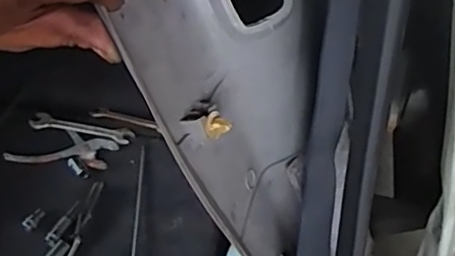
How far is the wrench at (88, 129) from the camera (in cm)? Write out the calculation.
Edge pixels: (31, 119), (133, 138)
True size parallel to the image plane ≈ 14.6 cm
Size in pixels = sqrt((133 - 31)^2 + (138 - 119)^2) = 104 px
Focal length ≈ 560 px
Depth = focal length * true size / size in pixels = 560 * 14.6 / 104 = 78.6 cm
